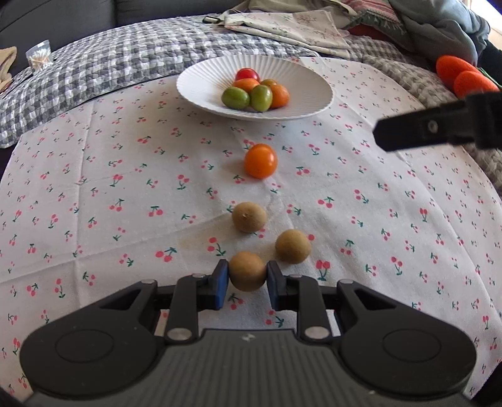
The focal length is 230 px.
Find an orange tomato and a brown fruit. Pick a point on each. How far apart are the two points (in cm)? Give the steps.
Orange tomato: at (260, 160), depth ~ 21.7 cm
Brown fruit: at (247, 271), depth ~ 13.7 cm
Gap across the image ~ 8.5 cm
Depth gap = 21.7 - 13.7 = 8.0 cm
Distance = sqrt(gap across the image**2 + depth gap**2) = sqrt(8.5**2 + 8.0**2) = 11.7 cm
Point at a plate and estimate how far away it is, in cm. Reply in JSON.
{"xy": [201, 91], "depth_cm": 28.3}
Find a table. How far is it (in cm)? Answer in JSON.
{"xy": [94, 188], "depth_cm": 21.5}
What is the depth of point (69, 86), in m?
0.290
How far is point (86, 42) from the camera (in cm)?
44.8
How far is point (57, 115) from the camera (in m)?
0.298
